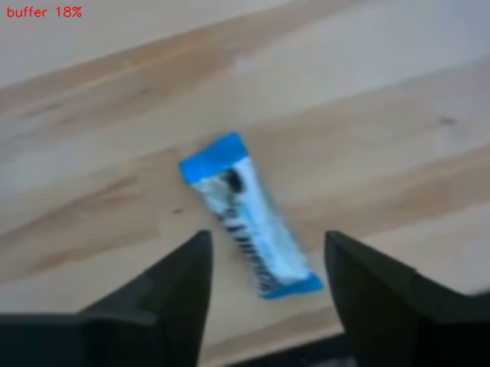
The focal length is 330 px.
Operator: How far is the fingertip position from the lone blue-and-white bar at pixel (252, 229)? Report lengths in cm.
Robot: Around 5.0 cm.
